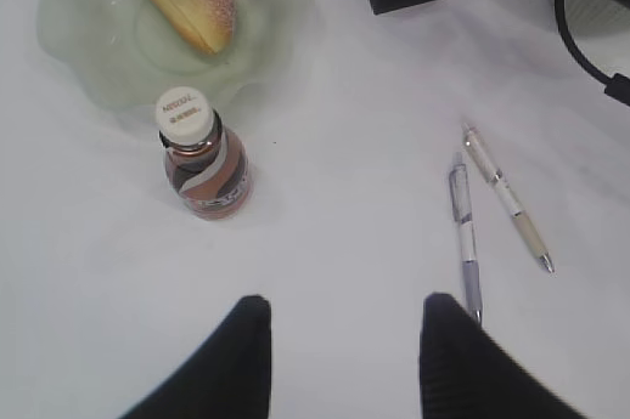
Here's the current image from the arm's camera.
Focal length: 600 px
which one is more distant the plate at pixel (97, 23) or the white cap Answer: the plate
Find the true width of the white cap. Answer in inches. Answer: 1.2 inches
